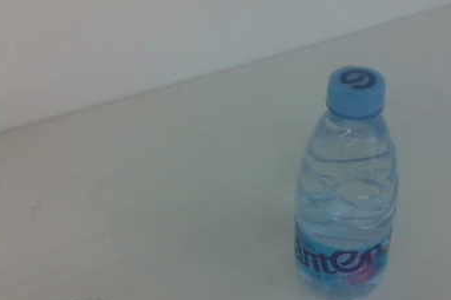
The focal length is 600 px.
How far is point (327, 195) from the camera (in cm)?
36.1
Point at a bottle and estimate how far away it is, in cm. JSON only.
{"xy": [346, 190], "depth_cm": 35.4}
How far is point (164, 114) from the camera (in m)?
0.609
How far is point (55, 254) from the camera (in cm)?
47.2
